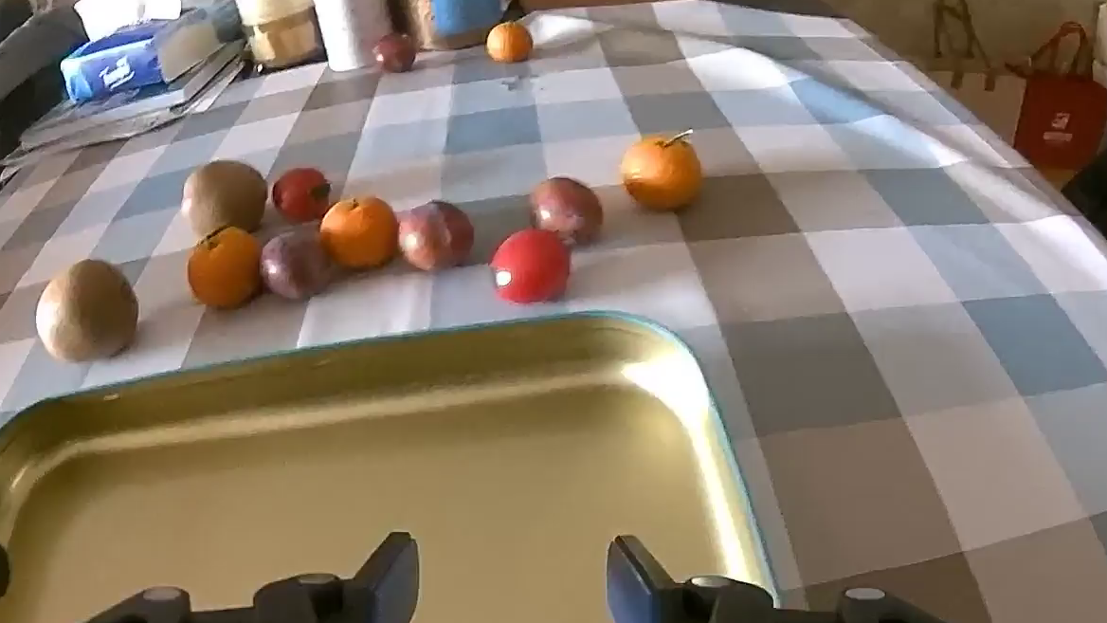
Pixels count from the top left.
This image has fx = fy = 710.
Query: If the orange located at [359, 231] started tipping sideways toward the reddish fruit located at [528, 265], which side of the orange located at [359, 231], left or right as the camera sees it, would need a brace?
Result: Right.
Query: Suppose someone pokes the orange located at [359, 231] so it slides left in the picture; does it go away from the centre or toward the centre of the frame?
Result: Away from the centre.
